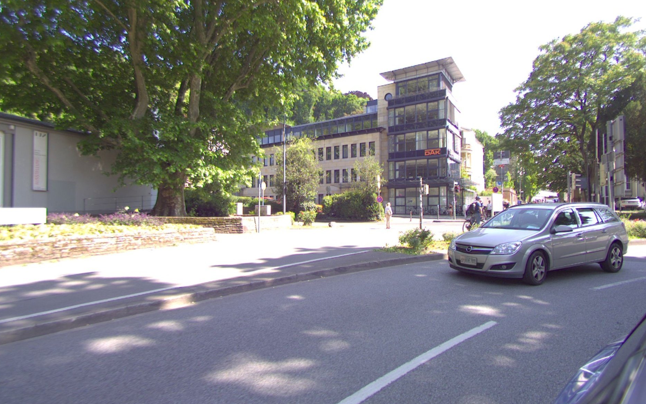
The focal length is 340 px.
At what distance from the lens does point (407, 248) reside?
10315 mm

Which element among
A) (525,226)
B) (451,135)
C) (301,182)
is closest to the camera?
(525,226)

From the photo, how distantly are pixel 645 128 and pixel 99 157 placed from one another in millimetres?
41604

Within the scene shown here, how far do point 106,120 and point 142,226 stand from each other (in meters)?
12.7

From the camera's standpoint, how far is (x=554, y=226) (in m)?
6.68

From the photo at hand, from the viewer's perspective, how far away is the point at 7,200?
17.1 meters

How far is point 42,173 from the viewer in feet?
60.3

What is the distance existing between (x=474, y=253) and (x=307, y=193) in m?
29.1

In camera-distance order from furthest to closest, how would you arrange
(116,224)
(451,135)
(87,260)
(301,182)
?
(451,135)
(301,182)
(116,224)
(87,260)

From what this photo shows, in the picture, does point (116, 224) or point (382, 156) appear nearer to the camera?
point (116, 224)

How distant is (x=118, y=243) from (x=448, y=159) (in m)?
37.0

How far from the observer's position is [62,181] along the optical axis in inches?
765

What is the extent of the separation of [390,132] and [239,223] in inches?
1246

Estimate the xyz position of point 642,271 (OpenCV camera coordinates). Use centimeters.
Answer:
(675, 141, 737)

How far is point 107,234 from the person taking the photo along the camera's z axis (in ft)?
31.4

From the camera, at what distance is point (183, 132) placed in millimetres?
18473

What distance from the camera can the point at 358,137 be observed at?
47.0 m

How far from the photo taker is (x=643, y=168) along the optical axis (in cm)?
3448

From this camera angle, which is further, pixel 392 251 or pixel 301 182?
pixel 301 182

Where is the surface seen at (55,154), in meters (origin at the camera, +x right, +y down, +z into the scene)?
(-15.17, -2.57, 19.14)

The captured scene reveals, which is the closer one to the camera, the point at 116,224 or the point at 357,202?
the point at 116,224

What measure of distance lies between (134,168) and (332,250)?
42.4ft

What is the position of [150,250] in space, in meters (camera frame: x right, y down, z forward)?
(-5.19, 1.39, 10.20)
